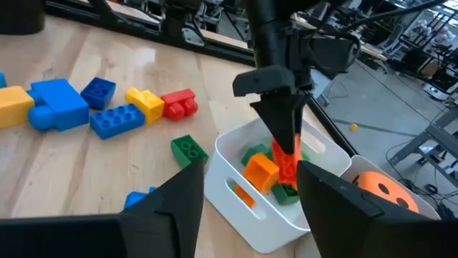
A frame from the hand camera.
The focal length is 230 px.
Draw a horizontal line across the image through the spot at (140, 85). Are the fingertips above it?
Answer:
No
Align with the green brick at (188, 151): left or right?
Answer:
Left
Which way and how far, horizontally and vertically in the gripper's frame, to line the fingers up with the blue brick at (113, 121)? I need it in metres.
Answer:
0.167 metres to the left and 0.041 metres down
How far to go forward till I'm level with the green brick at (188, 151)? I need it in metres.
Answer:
0.194 metres
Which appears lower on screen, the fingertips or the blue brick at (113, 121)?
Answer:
The fingertips
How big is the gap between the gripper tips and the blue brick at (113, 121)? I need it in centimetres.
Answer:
26.1 centimetres
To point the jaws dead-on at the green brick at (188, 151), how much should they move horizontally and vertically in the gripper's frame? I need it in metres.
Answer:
0.069 metres to the left and 0.084 metres down
